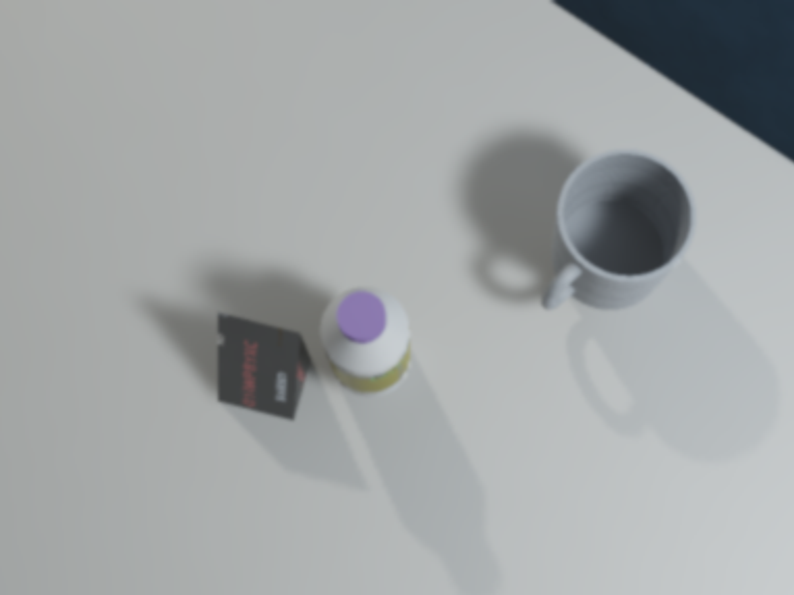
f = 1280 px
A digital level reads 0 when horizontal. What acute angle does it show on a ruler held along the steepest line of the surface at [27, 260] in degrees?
0°.
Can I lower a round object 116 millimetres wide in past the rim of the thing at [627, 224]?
Nope.
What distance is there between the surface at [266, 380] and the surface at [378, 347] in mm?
104 millimetres.
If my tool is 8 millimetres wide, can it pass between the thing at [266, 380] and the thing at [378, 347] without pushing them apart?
Yep.
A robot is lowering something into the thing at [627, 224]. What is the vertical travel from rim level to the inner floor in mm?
82 millimetres.
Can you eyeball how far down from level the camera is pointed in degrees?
75°.
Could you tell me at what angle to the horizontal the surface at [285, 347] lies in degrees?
60°.
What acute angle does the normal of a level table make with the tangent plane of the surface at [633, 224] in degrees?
89°.
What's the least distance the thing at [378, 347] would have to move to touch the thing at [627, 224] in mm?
91 millimetres.
